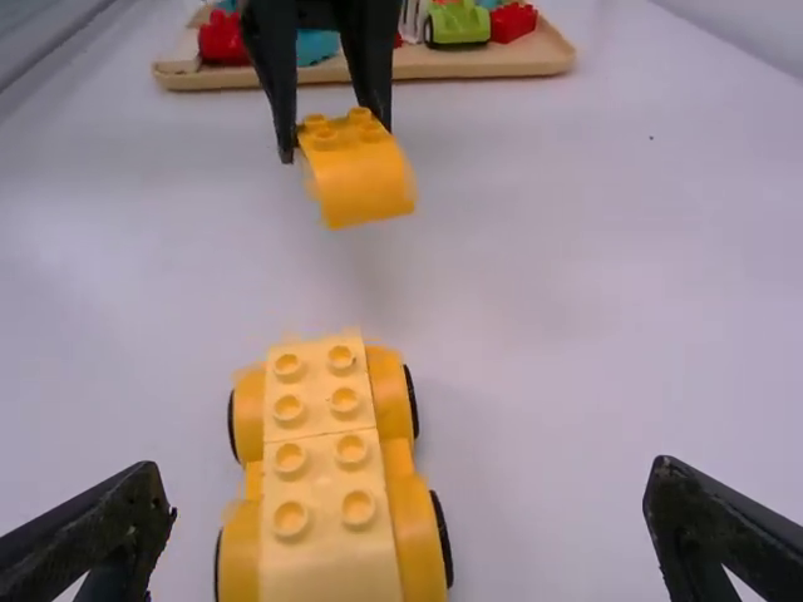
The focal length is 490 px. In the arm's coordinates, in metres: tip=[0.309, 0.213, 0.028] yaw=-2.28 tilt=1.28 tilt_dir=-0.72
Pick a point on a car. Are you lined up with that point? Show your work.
Car: at (330, 477)
Spot straight below the gripper: (407, 557)
Error right in the image ≈ -0.019 m
Error up in the image ≈ 0.018 m
Image right, in the arm's axes = (cos(yaw), sin(yaw)) = (cos(-2.28), sin(-2.28)) = (-0.651, -0.759)
Image up, in the arm's axes = (-sin(yaw), cos(yaw)) = (0.759, -0.651)
Move = error right × image right + error up × image up = -0.019 × (-0.651, -0.759) + 0.018 × (0.759, -0.651) = (0.026, 0.003) m
Goal = tip + move = (0.309, 0.213) + (0.026, 0.003) = (0.335, 0.216) m
Distance to move = √(0.026² + 0.003²) = 0.026 m
Lined up (within 0.02 m)? 0.026 ≥ 0.02, so no
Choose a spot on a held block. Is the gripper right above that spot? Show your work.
Held block: at (358, 176)
Spot straight below the gripper: (407, 557)
Error right in the image ≈ -0.015 m
Error up in the image ≈ 0.105 m
Image right, in the arm's axes = (cos(yaw), sin(yaw)) = (cos(-2.28), sin(-2.28)) = (-0.651, -0.759)
Image up, in the arm's axes = (-sin(yaw), cos(yaw)) = (0.759, -0.651)
Move = error right × image right + error up × image up = -0.015 × (-0.651, -0.759) + 0.105 × (0.759, -0.651) = (0.089, -0.057) m
Goal = tip + move = (0.309, 0.213) + (0.089, -0.057) = (0.398, 0.156) m
Distance to move = √(0.089² + (-0.057)²) = 0.106 m
Lined up (within 0.02 m)? 0.106 ≥ 0.02, so no
